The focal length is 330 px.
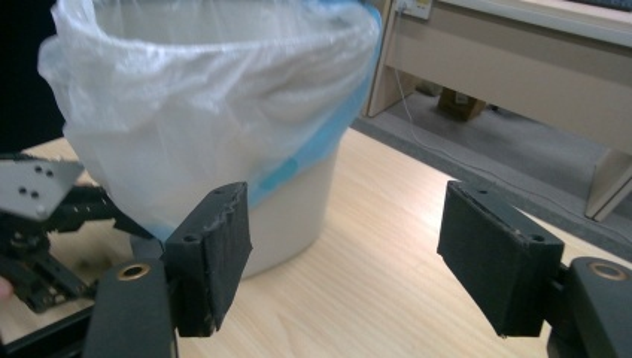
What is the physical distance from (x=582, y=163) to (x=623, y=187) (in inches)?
20.26

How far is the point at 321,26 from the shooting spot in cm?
28.1

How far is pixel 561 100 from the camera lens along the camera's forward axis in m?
1.27

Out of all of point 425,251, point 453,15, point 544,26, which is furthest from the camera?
point 453,15

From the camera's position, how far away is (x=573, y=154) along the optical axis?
1786 mm

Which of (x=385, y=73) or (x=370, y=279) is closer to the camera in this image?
(x=370, y=279)

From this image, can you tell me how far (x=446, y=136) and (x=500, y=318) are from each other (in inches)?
74.06

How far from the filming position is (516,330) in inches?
2.83

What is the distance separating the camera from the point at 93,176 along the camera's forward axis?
9.17 inches

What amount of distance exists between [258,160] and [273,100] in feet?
0.14

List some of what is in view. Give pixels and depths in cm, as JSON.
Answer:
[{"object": "bin", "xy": [207, 112], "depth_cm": 17.8}]

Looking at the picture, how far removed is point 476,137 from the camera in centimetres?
182.4

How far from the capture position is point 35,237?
257 millimetres

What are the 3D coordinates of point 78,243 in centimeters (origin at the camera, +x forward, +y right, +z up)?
(35.0, -25.8, -7.1)

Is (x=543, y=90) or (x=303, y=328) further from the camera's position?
(x=543, y=90)

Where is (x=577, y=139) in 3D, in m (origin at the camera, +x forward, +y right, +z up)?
(1.913, 1.560, 0.233)

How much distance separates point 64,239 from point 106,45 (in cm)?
28.7

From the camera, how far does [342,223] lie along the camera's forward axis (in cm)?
40.9
